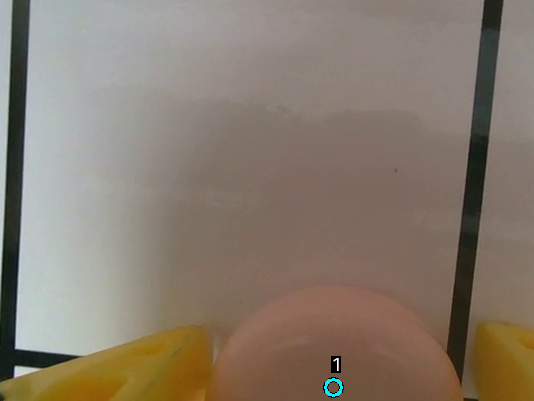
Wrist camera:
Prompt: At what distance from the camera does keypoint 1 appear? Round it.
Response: 3 inches

